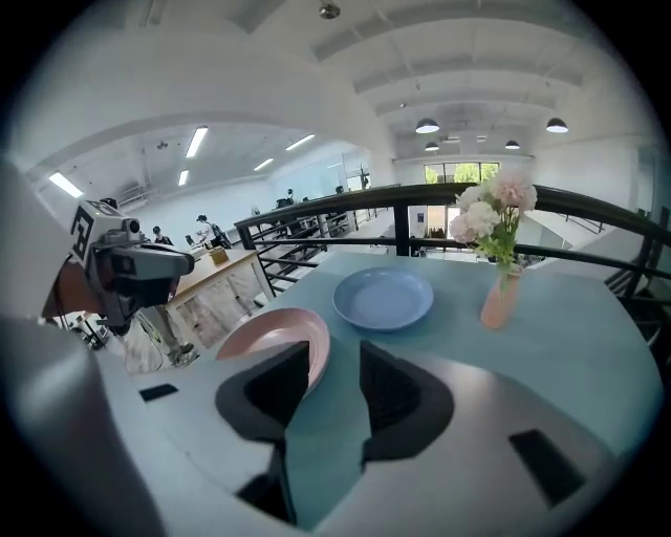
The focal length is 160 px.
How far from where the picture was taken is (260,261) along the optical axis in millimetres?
1290

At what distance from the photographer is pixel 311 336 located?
1.082 ft

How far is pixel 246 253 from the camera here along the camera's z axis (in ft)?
4.007

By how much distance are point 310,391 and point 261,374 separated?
0.790 ft

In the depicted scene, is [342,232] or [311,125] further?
[342,232]

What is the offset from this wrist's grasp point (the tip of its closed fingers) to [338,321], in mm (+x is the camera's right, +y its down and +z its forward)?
(15, 83, 268)

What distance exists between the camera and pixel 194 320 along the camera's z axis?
5.785 feet

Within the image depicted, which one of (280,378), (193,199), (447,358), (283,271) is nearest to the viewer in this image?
(280,378)

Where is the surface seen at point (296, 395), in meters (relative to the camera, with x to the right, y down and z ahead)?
(-0.023, 0.078, 0.078)

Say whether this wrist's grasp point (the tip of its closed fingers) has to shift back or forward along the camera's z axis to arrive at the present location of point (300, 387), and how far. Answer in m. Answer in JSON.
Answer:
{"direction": "back", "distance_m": 0.023}

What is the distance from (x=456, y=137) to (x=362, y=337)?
7.233 meters

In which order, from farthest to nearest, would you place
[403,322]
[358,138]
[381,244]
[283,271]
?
[358,138] → [283,271] → [381,244] → [403,322]

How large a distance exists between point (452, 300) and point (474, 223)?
0.833ft

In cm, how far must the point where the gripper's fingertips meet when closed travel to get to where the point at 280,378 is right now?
4.5

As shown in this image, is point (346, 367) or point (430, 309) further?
point (430, 309)

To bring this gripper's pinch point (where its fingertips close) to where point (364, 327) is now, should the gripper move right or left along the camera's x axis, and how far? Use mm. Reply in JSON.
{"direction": "right", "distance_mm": 68}

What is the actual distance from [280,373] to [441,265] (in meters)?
0.583

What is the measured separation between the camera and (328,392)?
0.736 ft

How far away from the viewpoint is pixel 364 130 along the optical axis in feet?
11.565

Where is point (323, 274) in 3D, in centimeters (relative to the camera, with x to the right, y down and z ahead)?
(-4.5, 3.2, 61.1)

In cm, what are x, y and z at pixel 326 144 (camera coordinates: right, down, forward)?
(-27.5, -398.4, 442.1)

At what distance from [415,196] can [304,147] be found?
5713 millimetres

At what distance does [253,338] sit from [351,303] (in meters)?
0.269

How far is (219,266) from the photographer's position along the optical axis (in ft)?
3.461

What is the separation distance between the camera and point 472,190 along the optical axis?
0.189 metres

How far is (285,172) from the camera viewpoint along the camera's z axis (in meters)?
5.204

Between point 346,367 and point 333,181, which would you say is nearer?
point 346,367
